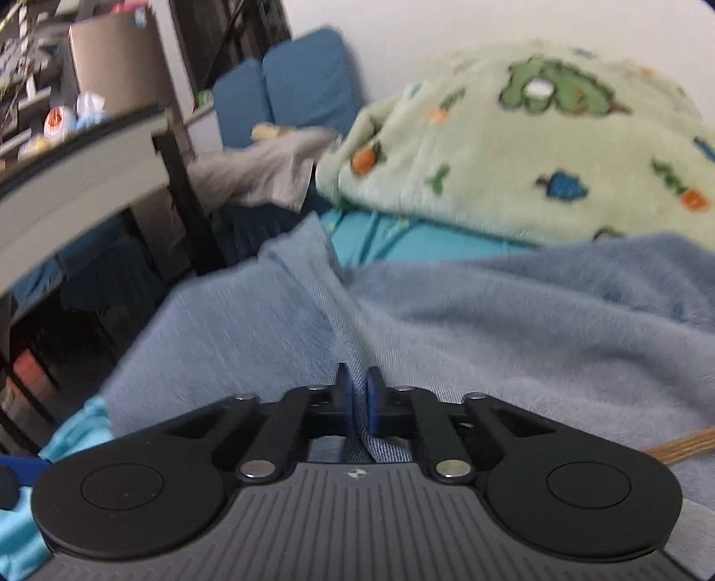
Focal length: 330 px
Q1. From the camera, how far is the spot at 574,492 (cm)? Digits only.
A1. 4.3

Q2. From the camera, how far is the spot at 345,149 (cm)? Digits only.
A2. 49.5

Q3. From the camera, how far is the spot at 266,96 (cm)? Digits only.
A3. 102.9

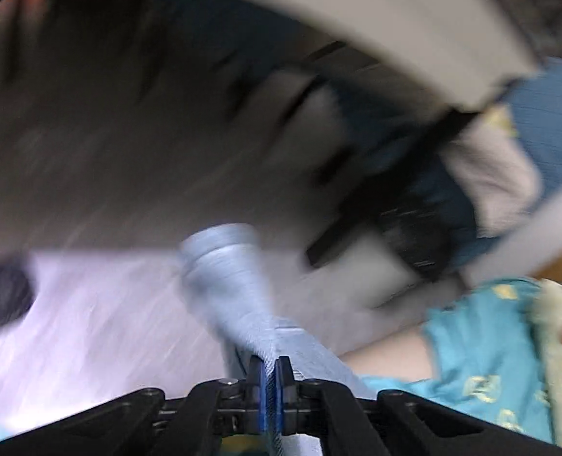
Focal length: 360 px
Q4. From the camera, how far is the spot at 74,291 (cm)? Digits only.
A4. 54.3

Q5. From the camera, how far is the spot at 104,392 (cm)? Digits only.
A5. 47.4

Q6. From the camera, how far is the spot at 181,96 (cm)? Digits only.
A6. 101.9

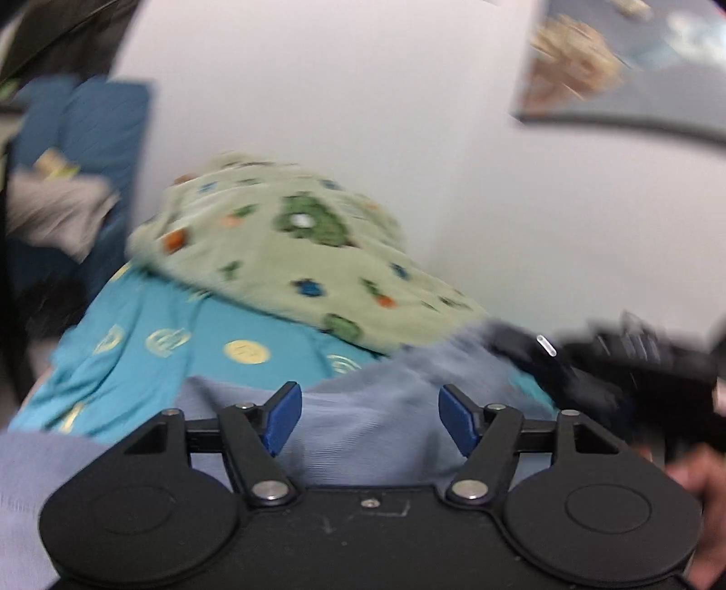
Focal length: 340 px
Q7. From the camera, how far is the spot at 218,296 (cm)? Digits only.
A7. 58.7

Q8. From the camera, how far is the spot at 331,549 (cm)? Digits only.
A8. 4.4

Q9. From the camera, how far is the spot at 451,184 (cm)? Digits only.
A9. 130.8

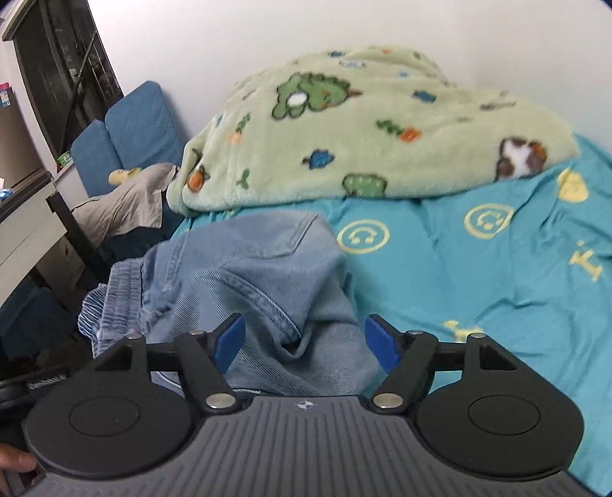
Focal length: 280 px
Q10. From the camera, how far is the spot at 204,51 (cm)? Digits only.
A10. 86.8

Q11. From the camera, how far is the spot at 477,325 (cm)? Digits only.
A11. 22.0

Q12. From the camera, how far is the spot at 394,67 (cm)? Digits only.
A12. 61.1

